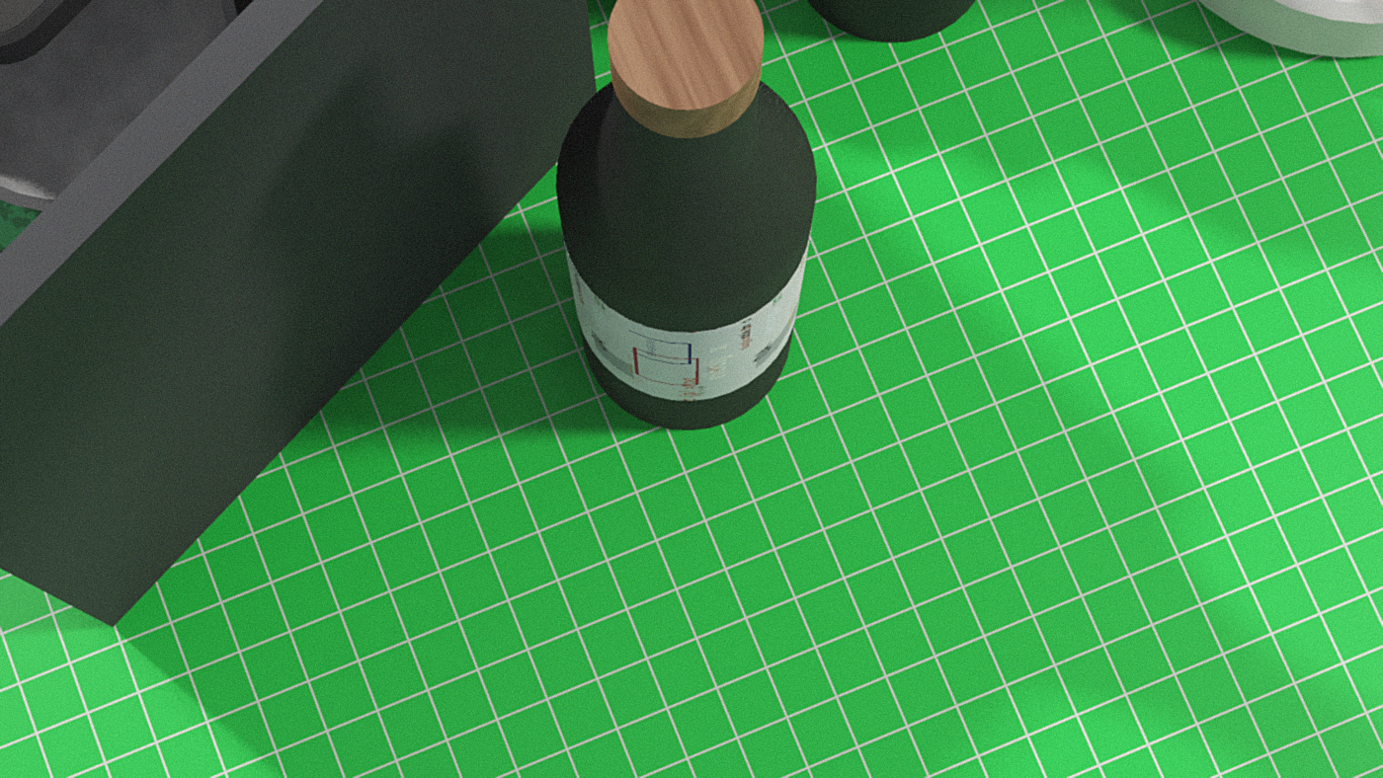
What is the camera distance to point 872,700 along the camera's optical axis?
668mm

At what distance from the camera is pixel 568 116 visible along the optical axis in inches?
26.65

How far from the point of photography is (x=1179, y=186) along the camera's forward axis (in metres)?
0.700

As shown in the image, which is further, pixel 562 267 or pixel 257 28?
pixel 562 267

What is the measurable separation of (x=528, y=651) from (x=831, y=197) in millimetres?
156

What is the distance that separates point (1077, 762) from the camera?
2.179ft

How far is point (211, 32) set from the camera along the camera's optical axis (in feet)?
1.877

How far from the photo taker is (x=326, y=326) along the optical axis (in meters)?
0.634

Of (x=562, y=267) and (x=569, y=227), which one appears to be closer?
(x=569, y=227)

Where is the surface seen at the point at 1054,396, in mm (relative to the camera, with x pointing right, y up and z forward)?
(103, -2, 687)

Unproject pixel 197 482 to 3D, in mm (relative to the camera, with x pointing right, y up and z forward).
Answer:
(-130, -25, 639)

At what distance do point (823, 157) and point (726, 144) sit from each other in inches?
8.42

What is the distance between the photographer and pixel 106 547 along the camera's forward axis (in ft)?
2.020

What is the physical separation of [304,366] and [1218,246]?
10.31 inches

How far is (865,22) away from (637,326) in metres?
0.164

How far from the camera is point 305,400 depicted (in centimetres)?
66.7

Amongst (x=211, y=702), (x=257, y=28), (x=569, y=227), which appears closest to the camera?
(x=257, y=28)

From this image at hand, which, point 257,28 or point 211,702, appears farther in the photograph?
point 211,702

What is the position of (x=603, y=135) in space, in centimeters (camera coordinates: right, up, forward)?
(-1.9, 5.5, 52.3)

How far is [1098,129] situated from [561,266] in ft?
0.527

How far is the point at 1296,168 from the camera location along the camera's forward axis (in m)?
0.701

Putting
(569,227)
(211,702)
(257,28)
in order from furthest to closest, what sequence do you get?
(211,702)
(569,227)
(257,28)

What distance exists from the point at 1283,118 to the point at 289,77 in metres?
0.331
